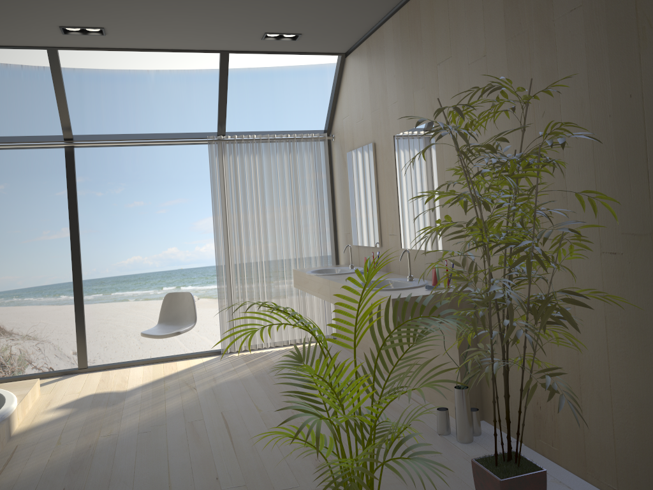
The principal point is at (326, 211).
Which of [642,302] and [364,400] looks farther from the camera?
[642,302]

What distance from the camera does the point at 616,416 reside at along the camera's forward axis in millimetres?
2343

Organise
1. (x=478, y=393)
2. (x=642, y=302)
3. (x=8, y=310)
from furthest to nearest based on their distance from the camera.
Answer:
(x=8, y=310)
(x=478, y=393)
(x=642, y=302)

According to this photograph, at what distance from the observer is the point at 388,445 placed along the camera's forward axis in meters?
1.87

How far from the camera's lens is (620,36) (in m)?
2.21

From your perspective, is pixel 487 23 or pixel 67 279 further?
pixel 67 279

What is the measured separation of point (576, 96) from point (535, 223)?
0.72 meters

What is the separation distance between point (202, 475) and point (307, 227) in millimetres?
3037

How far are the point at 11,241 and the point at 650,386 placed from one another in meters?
14.6

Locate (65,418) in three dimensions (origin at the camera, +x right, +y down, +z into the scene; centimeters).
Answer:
(-179, 142, 386)

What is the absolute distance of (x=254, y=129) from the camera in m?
15.7

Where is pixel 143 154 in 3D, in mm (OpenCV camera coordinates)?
(-4895, -1510, 15125)

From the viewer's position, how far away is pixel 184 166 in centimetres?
1537

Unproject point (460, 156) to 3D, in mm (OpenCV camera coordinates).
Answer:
(486, -197, 2043)

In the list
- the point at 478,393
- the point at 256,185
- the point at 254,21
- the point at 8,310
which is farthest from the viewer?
the point at 8,310

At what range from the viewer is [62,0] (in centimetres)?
362

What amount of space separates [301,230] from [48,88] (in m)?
11.5

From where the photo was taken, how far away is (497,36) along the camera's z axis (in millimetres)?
2969

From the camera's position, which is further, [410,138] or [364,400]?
[410,138]

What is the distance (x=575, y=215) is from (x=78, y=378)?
431 cm

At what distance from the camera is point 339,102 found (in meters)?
5.49

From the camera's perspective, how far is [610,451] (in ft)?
7.83

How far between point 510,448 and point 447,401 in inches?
51.0
